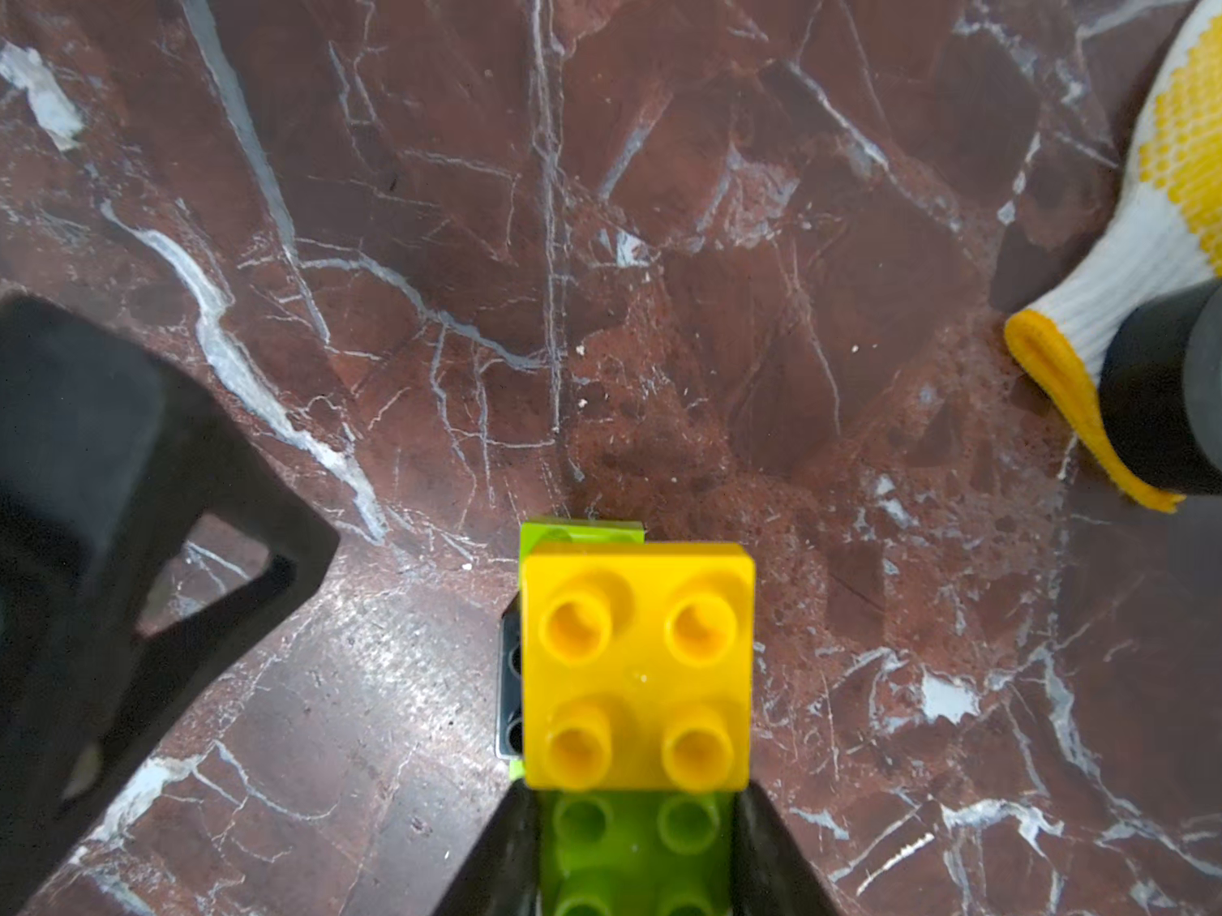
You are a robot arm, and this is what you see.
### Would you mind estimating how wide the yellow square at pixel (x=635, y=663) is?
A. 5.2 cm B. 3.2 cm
B.

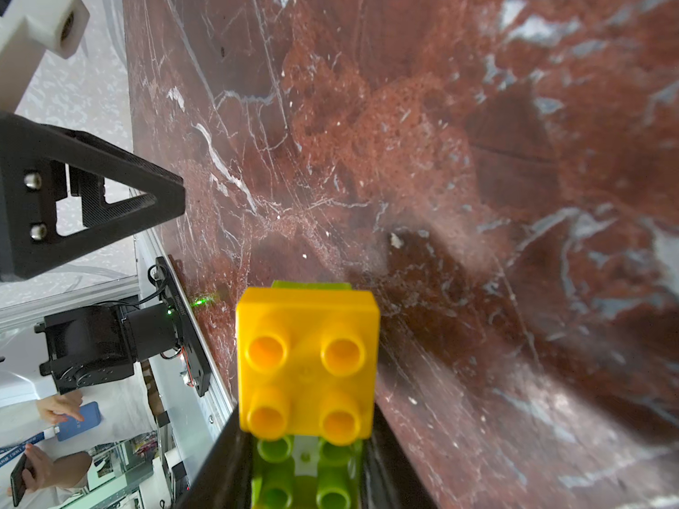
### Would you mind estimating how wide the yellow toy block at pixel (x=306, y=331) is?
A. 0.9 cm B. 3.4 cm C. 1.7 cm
B.

